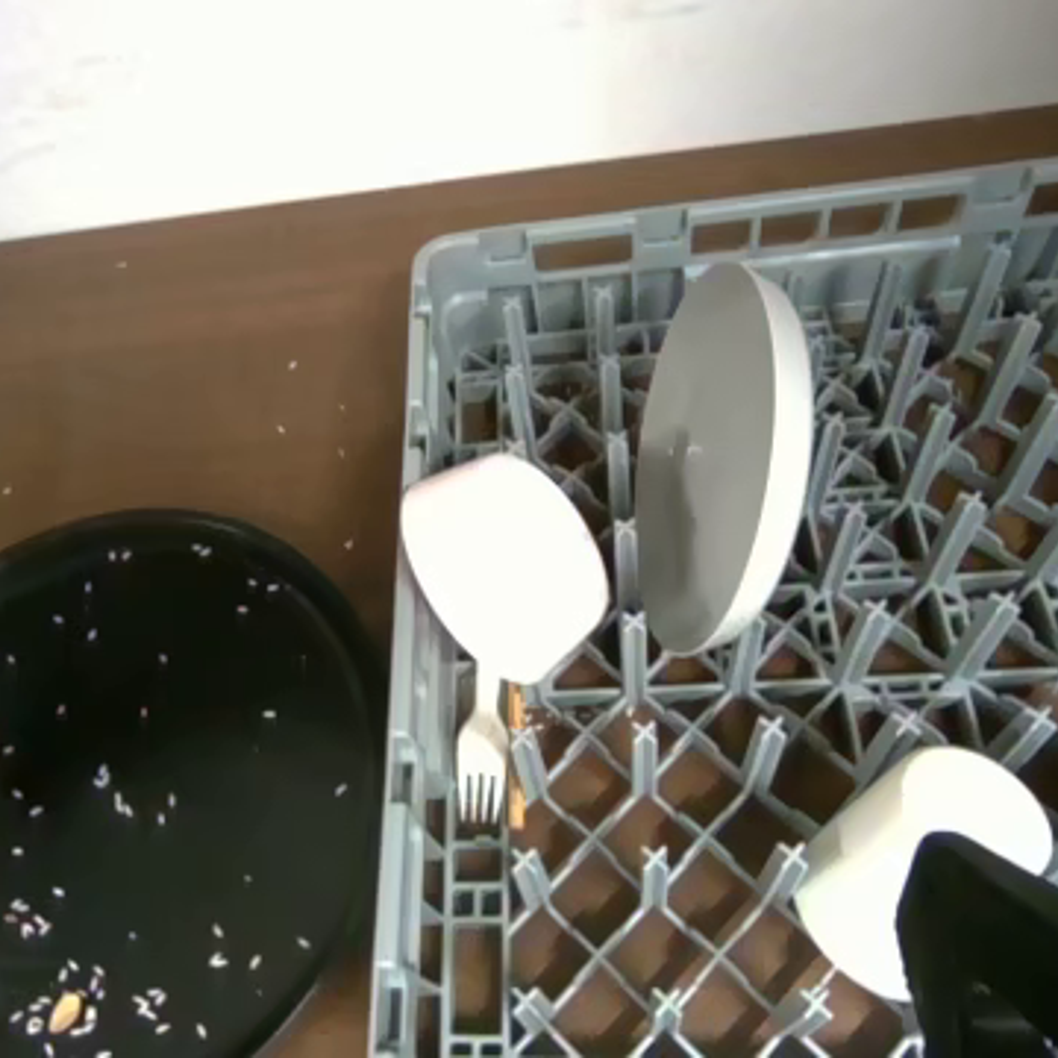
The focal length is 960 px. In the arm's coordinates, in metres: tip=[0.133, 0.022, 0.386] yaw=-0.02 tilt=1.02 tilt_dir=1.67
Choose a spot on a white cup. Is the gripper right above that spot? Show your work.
White cup: pixel (950, 792)
Where the gripper would land: below the picture
Error right in the picture ≈ 0.147 m
Error up in the picture ≈ 0.092 m
Picture right, in the arm's axes = (cos(yaw), sin(yaw)) = (cos(-0.02), sin(-0.02)) = (1.000, -0.020)
Picture up, in the arm's axes = (-sin(yaw), cos(yaw)) = (0.020, 1.000)
Move = error right × picture right + error up × picture up = 0.147 × (1.000, -0.020) + 0.092 × (0.020, 1.000) = (0.149, 0.089) m
Target = tip + move = (0.133, 0.022) + (0.149, 0.089) = (0.282, 0.111) m
Distance to move = √(0.149² + 0.089²) = 0.174 m
Lined up (within 0.02 m)? 0.174 ≥ 0.02, so no
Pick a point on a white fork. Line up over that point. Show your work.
White fork: pixel (480, 736)
Where the gripper would land: below the picture
Error right in the picture ≈ -0.043 m
Error up in the picture ≈ 0.156 m
Picture right, in the arm's axes = (cos(yaw), sin(yaw)) = (cos(-0.02), sin(-0.02)) = (1.000, -0.020)
Picture up, in the arm's axes = (-sin(yaw), cos(yaw)) = (0.020, 1.000)
Move = error right × picture right + error up × picture up = -0.043 × (1.000, -0.020) + 0.156 × (0.020, 1.000) = (-0.040, 0.157) m
Target = tip + move = (0.133, 0.022) + (-0.040, 0.157) = (0.093, 0.179) m
Distance to move = √((-0.040)² + 0.157²) = 0.162 m
Lined up before the move (within 0.02 m)? 0.162 ≥ 0.02, so no
